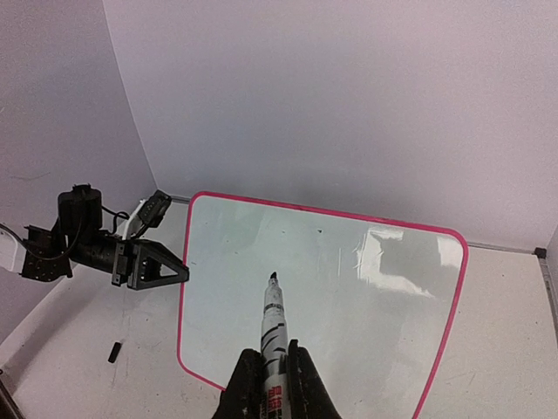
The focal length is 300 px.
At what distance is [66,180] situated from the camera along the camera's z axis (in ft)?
2.20

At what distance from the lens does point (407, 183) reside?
59.3 centimetres

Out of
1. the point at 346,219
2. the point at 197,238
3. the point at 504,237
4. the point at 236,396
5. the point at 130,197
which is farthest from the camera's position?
the point at 130,197

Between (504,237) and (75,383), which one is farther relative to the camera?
(504,237)

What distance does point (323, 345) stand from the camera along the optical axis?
31.8cm

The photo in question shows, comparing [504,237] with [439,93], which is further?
[504,237]

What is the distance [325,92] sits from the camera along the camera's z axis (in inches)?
22.07

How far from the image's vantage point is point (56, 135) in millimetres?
619

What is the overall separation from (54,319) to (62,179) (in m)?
0.36

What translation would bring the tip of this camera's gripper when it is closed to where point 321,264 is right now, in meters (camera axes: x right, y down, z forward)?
(0.051, 0.008, 0.226)

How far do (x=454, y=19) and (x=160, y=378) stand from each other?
0.78 meters

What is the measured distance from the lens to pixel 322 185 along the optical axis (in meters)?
0.69

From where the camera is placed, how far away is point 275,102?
2.041 feet

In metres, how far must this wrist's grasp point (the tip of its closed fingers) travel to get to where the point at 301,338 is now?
0.26

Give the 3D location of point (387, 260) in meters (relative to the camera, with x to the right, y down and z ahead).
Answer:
(0.118, 0.052, 0.290)

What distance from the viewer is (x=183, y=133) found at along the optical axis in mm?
790

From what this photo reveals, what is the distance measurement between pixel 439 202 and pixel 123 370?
709mm

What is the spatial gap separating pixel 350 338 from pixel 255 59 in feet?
1.80

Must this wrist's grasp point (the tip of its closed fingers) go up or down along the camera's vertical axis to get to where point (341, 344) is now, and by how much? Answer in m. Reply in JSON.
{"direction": "down", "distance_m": 0.100}

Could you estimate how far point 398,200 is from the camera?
623 mm

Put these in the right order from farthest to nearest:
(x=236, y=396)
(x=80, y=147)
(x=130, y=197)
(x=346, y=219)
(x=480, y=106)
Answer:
(x=130, y=197)
(x=80, y=147)
(x=480, y=106)
(x=346, y=219)
(x=236, y=396)

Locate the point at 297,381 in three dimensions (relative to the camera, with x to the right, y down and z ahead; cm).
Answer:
(0.7, 4.5, 7.1)

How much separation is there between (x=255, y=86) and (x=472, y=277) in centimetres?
60.1

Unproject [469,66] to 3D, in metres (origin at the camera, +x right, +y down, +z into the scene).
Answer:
(0.345, -0.251, 0.406)

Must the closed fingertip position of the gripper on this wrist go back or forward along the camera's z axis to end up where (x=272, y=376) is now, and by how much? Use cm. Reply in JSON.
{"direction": "back", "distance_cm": 1.9}

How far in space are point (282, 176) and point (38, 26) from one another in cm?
74.7

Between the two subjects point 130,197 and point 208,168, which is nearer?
point 208,168
